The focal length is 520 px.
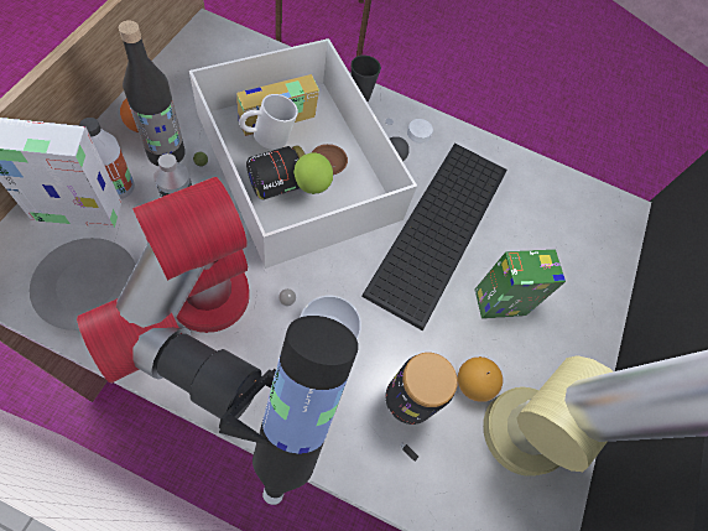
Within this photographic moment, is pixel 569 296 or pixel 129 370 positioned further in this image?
pixel 569 296

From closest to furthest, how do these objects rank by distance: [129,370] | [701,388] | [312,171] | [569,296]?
[701,388], [129,370], [312,171], [569,296]

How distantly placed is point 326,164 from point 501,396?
51.4cm

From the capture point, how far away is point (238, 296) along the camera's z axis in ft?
3.002

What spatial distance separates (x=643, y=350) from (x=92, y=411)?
5.074 ft

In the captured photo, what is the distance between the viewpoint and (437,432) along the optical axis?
88.9 centimetres

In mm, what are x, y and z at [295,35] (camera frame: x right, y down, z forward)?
(-281, -1098, 2503)

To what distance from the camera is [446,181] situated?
111.5cm

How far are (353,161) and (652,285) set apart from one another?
25.02 inches

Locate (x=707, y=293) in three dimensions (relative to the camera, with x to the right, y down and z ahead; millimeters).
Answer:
(545, 44, 814)

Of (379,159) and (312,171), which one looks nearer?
(312,171)

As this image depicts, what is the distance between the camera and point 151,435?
162.7 centimetres

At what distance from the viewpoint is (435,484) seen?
85.0cm

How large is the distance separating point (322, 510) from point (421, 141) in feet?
3.745

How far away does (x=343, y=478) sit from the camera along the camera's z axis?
83.6 centimetres

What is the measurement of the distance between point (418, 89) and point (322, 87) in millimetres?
1361

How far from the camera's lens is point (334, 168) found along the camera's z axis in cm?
110.0

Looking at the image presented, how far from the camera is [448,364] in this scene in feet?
2.610

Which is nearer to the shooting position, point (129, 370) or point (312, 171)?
point (129, 370)

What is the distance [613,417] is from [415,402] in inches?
10.56

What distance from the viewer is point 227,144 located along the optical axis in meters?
1.098

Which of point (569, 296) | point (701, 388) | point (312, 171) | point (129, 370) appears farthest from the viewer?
point (569, 296)

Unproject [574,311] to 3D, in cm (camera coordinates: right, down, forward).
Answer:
(43.3, 9.0, 103.0)
